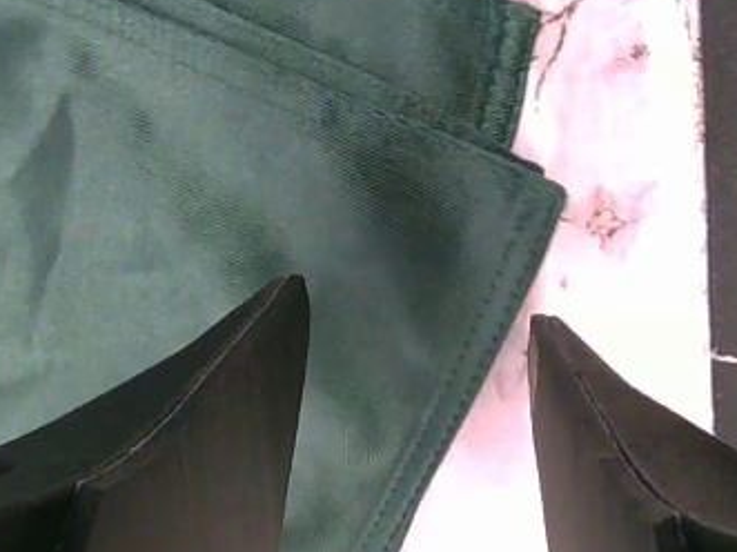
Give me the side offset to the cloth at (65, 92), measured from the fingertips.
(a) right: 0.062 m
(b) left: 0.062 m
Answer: (b)
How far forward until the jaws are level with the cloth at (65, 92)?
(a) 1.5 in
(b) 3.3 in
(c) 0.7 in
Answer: (a)
